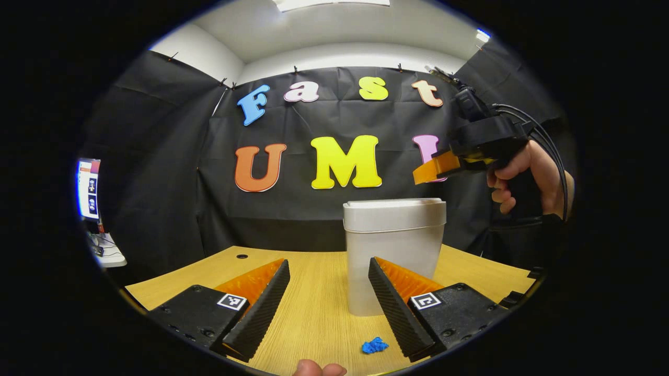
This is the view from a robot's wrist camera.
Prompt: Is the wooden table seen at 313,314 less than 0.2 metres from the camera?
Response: no

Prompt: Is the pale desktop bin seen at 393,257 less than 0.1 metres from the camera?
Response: no

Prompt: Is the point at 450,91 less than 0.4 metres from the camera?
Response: no

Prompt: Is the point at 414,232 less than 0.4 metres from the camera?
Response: yes

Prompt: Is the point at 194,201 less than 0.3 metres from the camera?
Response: no

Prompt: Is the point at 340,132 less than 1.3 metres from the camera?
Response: yes

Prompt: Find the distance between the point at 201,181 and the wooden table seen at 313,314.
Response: 0.904 metres or so.

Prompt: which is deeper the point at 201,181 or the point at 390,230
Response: I'd go with the point at 201,181.

